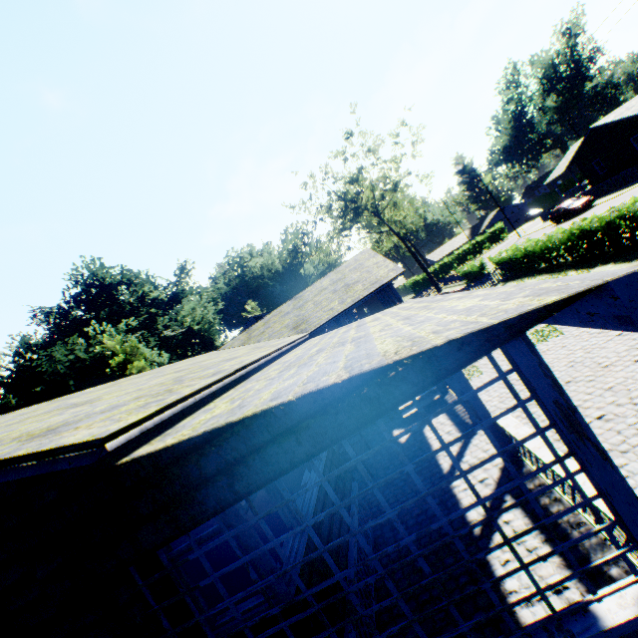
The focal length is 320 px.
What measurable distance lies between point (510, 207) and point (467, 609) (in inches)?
3141

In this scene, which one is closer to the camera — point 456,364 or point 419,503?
point 456,364

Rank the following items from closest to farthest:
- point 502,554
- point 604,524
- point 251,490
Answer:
point 251,490 → point 604,524 → point 502,554

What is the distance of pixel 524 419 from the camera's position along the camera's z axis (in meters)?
7.36

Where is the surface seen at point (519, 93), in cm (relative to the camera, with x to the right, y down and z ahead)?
(4971, -5587, 7894)

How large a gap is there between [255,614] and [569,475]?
3.55 metres

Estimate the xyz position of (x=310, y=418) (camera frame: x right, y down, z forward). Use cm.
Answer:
(-6, 73, 233)

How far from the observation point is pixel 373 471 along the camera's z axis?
937 cm

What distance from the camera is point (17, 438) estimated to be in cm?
348

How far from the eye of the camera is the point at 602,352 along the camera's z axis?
26.0 ft

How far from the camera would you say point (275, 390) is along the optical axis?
3033 mm

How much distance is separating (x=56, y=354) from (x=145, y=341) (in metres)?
9.29

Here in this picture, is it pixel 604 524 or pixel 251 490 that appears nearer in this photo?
pixel 251 490

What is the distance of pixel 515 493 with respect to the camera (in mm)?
5598

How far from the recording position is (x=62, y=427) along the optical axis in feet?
11.4

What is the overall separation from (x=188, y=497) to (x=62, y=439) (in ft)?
4.22

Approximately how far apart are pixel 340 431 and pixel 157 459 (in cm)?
147

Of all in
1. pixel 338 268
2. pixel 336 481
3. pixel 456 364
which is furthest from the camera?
pixel 338 268

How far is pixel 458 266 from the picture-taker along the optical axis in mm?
60781

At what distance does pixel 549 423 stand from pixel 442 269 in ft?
207

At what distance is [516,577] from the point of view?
4.33m

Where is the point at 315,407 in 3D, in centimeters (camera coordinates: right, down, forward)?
(-3, 64, 233)
